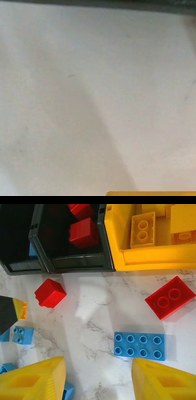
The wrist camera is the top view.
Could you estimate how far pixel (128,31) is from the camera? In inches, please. The camera is 5.1 in from pixel (128,31).
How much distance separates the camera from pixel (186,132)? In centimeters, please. 12.7 cm.
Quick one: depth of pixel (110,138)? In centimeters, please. 13.2 cm or so.
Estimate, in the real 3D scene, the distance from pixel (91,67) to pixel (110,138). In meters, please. Close to 0.030 m.
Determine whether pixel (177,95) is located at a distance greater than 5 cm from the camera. Yes
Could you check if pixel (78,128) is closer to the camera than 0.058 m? No
